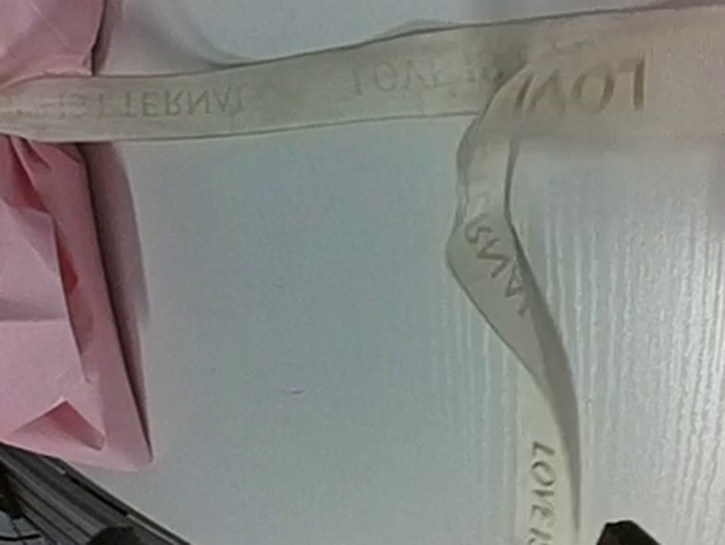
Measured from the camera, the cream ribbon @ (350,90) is 0.203 meters away.
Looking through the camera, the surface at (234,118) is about 0.237 meters away.
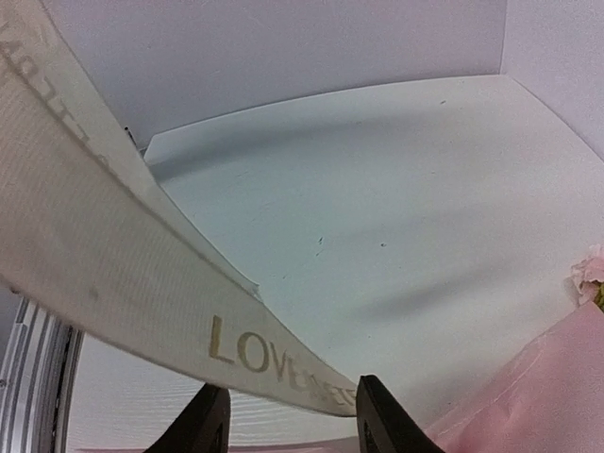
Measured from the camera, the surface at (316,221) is 0.342 meters away.
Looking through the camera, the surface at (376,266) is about 0.291 meters away.
